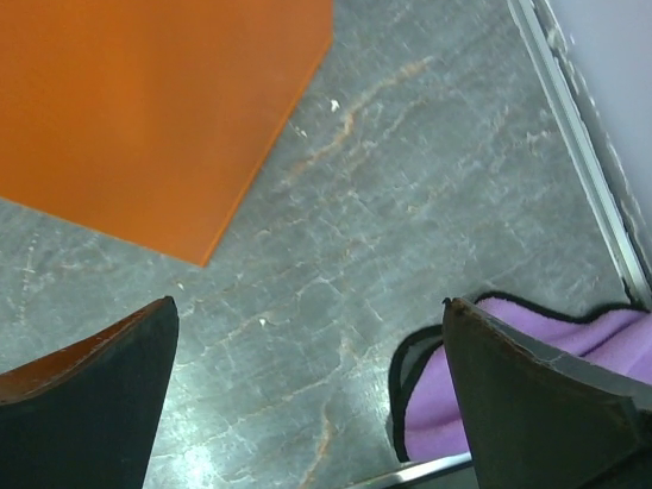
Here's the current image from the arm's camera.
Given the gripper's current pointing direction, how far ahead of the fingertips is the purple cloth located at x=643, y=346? 91 millimeters
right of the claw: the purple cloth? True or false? true
